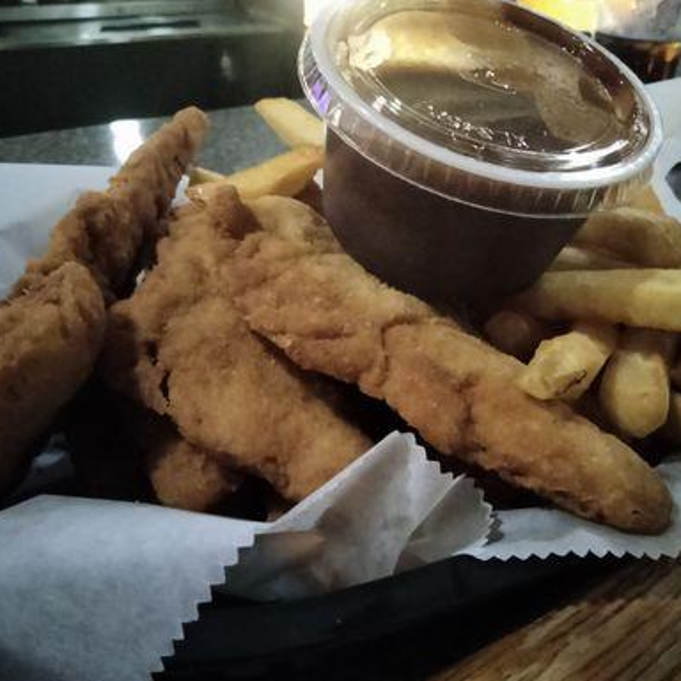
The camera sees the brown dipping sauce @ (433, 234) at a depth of 26.6 centimeters.
